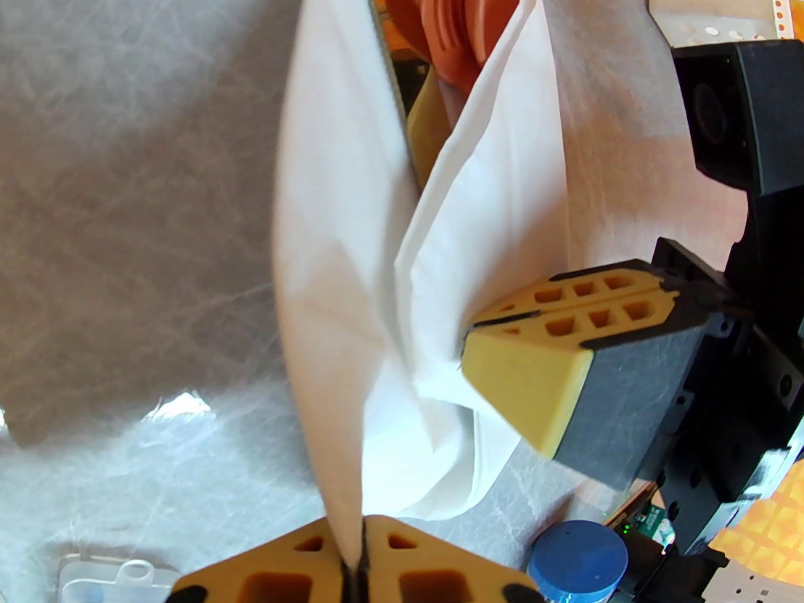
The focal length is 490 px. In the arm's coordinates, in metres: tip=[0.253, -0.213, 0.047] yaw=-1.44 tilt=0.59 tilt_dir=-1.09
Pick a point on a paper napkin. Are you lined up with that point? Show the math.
Paper napkin: pixel (341, 221)
Going straight down, the gripper lands at: (235, 419)
Gap right in the image ~ 0.028 m
Gap up in the image ~ 0.051 m
Image right, in the arm's axes = (cos(yaw), sin(yaw)) = (cos(-1.44), sin(-1.44)) = (0.130, -0.991)
Image up, in the arm's axes = (-sin(yaw), cos(yaw)) = (0.991, 0.130)
Move = gap right * image right + gap up * image up = 0.028 * (0.130, -0.991) + 0.051 * (0.991, 0.130) = (0.054, -0.021) m
New position = tip + move = (0.253, -0.213) + (0.054, -0.021) = (0.307, -0.234) m
Distance to move = sqrt(0.054**2 + (-0.021)**2) = 0.058 m
Lined up (within 0.02 m)? 0.058 >= 0.02, so no
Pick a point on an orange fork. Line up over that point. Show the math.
Orange fork: pixel (449, 4)
Going straight down, the gripper lands at: (235, 419)
Gap right in the image ~ 0.056 m
Gap up in the image ~ 0.110 m
Image right, in the arm's axes = (cos(yaw), sin(yaw)) = (cos(-1.44), sin(-1.44)) = (0.130, -0.991)
Image up, in the arm's axes = (-sin(yaw), cos(yaw)) = (0.991, 0.130)
Move = gap right * image right + gap up * image up = 0.056 * (0.130, -0.991) + 0.110 * (0.991, 0.130) = (0.116, -0.041) m
New position = tip + move = (0.253, -0.213) + (0.116, -0.041) = (0.369, -0.254) m
Distance to move = sqrt(0.116**2 + (-0.041)**2) = 0.123 m
Already lined up (within 0.02 m)? 0.123 >= 0.02, so no
